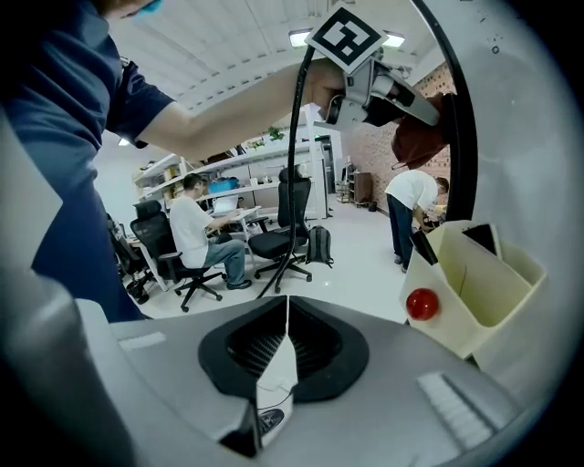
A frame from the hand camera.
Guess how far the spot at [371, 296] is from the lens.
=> About 104.1 centimeters.
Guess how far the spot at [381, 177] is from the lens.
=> About 289.5 centimeters.
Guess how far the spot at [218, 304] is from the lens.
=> About 123.2 centimeters.
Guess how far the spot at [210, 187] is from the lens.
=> About 189.5 centimeters.
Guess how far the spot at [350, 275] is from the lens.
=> About 136.6 centimeters.
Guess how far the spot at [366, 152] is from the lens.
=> About 342.2 centimeters.
